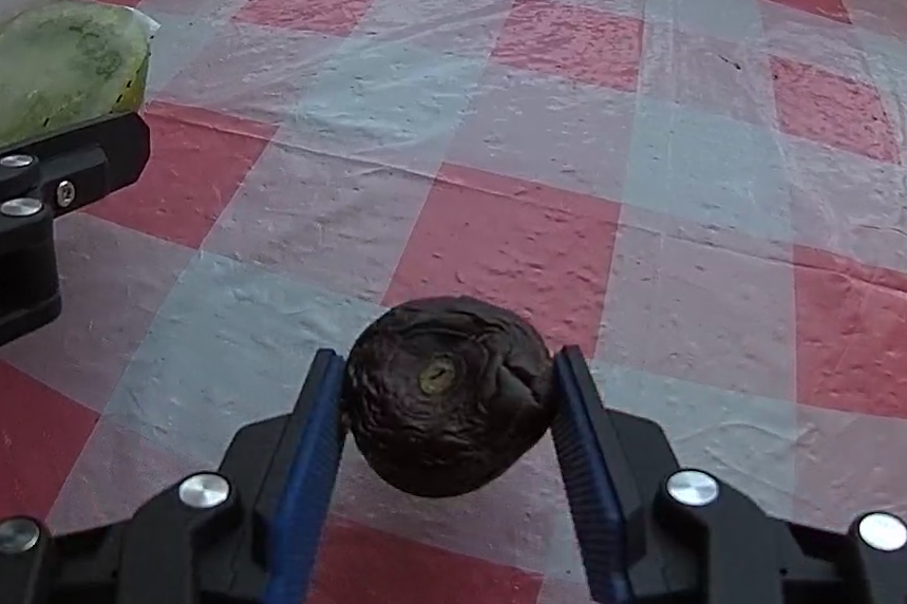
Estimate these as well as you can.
What gripper opening do I need for the dark purple wrinkled passion fruit? [cm]
Answer: Just about 3.7 centimetres.
